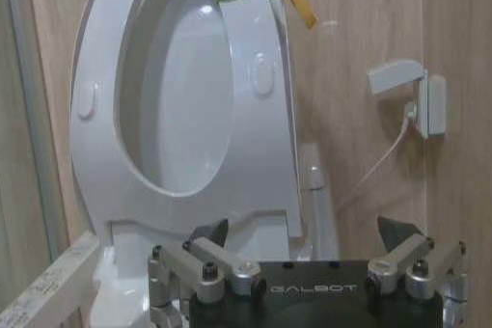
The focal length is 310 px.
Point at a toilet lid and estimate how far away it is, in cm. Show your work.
Location: (183, 136)
Opposite edges: (74, 75), (288, 63)
Apparent span = sqrt((288 - 74)^2 + (75 - 63)^2) = 214 px
Physical span ≈ 35.5 cm
Depth = focal length * physical span / apparent span = 310 * 35.5 / 214 = 51.4 cm
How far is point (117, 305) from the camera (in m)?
0.536
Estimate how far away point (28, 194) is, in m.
0.903
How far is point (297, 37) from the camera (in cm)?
82.5
